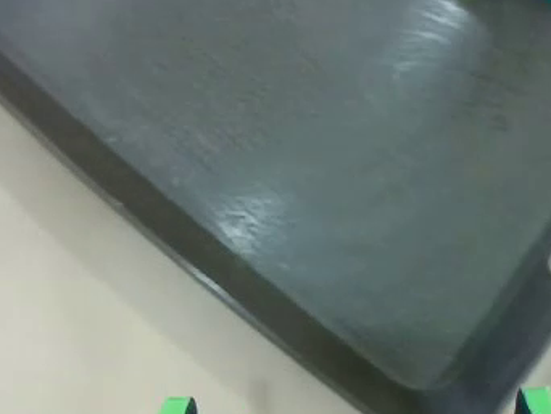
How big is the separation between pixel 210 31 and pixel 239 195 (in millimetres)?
83

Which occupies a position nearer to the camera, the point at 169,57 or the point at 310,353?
the point at 310,353

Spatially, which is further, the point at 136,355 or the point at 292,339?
the point at 136,355

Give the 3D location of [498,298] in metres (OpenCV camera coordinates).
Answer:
(0.101, 0.042, 0.250)

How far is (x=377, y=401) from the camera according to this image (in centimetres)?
22.4

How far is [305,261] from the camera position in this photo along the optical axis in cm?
25.5

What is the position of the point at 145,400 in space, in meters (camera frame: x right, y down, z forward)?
(-0.060, 0.086, 0.249)

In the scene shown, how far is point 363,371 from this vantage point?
0.240m

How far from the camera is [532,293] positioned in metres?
0.244

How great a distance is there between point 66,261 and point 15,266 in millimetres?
28

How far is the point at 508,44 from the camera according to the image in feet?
0.896

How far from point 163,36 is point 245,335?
148 mm

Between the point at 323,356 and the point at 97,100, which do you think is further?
the point at 97,100

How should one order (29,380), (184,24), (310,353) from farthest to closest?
(184,24)
(29,380)
(310,353)

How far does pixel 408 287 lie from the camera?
0.828 feet

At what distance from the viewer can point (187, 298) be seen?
25.7 centimetres

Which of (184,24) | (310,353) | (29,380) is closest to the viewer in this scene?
(310,353)

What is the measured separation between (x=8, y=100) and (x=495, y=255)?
0.235m

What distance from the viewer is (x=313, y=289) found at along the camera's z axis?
253 millimetres

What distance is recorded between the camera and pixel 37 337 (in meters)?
0.255

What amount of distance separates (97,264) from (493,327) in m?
0.183

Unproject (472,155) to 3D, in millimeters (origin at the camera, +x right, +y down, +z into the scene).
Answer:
(92, -25, 263)
